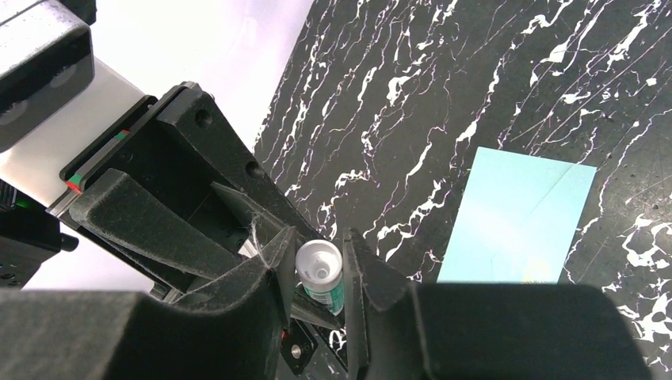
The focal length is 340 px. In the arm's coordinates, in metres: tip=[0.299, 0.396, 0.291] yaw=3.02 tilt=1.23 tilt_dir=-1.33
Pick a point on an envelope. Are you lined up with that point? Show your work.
Envelope: pixel (525, 191)
Where the gripper would land if lowered vertically: (318, 234)
Error right in the image: about 0.016 m
Error up in the image: about 0.055 m
Image right, in the arm's axes = (cos(yaw), sin(yaw)) = (cos(3.02), sin(3.02)) = (-0.993, 0.121)
Image up, in the arm's axes = (-sin(yaw), cos(yaw)) = (-0.121, -0.993)
Move = error right * image right + error up * image up = 0.016 * (-0.993, 0.121) + 0.055 * (-0.121, -0.993) = (-0.023, -0.053) m
Target = tip + move = (0.299, 0.396) + (-0.023, -0.053) = (0.276, 0.343) m
Distance to move = sqrt((-0.023)^2 + (-0.053)^2) = 0.058 m
Lined up (within 0.02 m)? 0.058 >= 0.02, so no
